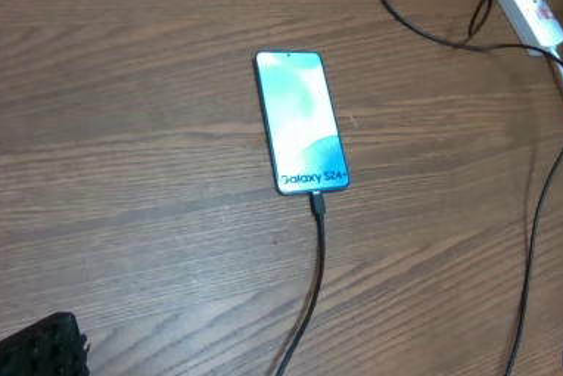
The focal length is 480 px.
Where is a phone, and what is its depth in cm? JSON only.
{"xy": [308, 159], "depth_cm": 47.6}
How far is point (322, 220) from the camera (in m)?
0.460
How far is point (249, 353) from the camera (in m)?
0.400
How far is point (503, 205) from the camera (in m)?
0.547
